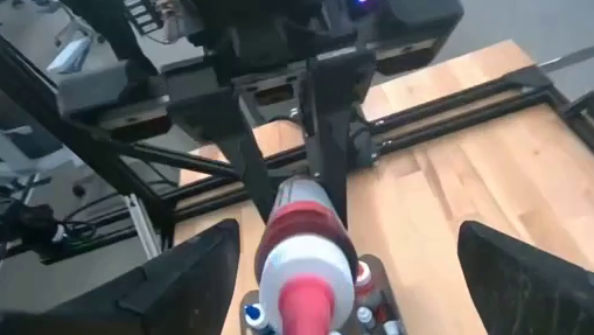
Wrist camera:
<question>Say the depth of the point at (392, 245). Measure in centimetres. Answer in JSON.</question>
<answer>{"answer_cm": 56.5}</answer>
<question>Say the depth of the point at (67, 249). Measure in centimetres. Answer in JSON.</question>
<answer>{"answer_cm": 78.6}</answer>
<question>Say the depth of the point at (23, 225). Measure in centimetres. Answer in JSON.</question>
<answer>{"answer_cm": 71.7}</answer>
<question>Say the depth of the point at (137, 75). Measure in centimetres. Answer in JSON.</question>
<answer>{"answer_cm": 17.8}</answer>
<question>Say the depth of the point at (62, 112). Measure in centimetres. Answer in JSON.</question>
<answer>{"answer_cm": 16.7}</answer>
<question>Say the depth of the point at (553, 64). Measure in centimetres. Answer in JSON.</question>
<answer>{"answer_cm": 180.4}</answer>
